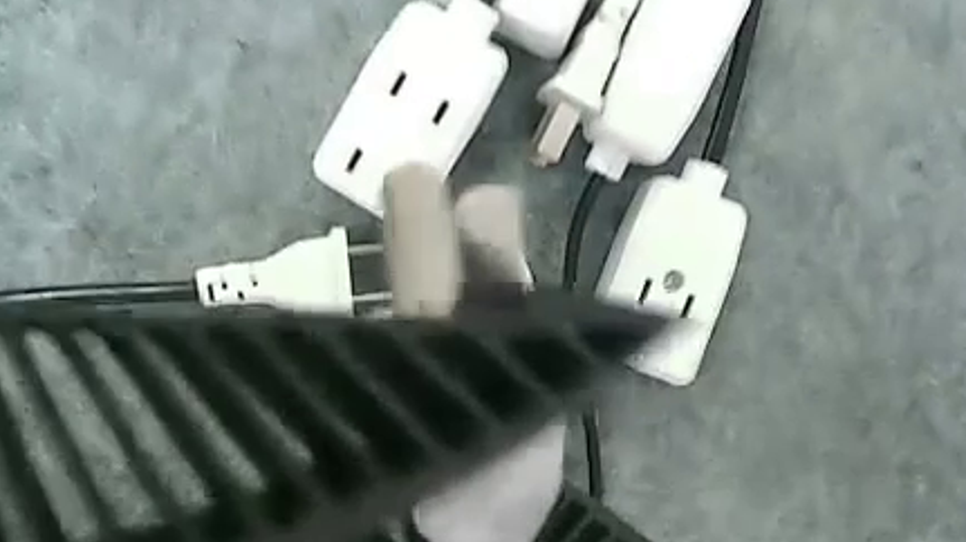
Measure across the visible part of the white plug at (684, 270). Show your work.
True size ≈ 3.3 cm
Opposite edges: (612, 244), (730, 288)
Size in the image = √((730 − 612)² + (288 − 244)²) = 126 px
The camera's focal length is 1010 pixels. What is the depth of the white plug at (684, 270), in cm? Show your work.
Distance = focal length × true size / size in the image = 1010 × 3.3 / 126 = 26.5 cm
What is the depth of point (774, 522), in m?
0.283
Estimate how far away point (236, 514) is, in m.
0.078
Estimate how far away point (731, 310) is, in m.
0.278
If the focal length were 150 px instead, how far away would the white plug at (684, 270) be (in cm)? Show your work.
Distance = focal length × true size / size in the image = 150 × 3.3 / 126 = 3.9 cm
